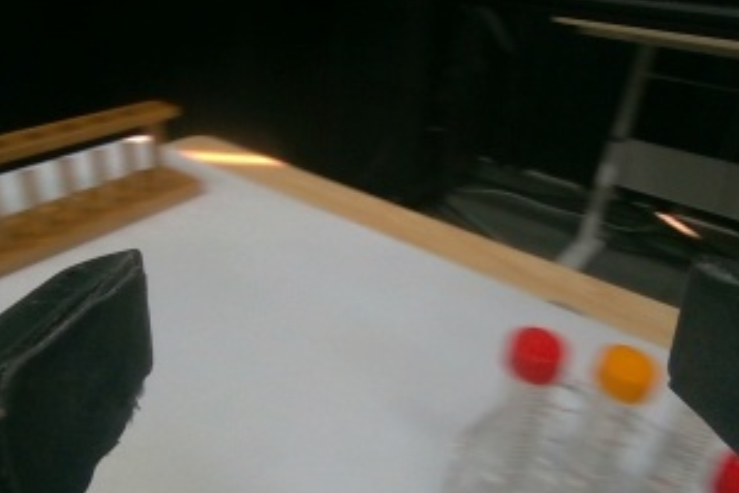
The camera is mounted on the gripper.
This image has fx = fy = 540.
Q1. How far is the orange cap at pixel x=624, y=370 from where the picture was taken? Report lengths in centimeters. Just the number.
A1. 18.9

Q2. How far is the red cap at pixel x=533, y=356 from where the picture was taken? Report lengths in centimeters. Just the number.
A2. 18.6

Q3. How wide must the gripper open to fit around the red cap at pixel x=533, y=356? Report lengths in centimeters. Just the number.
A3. 1.9

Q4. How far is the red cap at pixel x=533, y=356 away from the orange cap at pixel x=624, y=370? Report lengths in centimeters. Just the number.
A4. 3.4

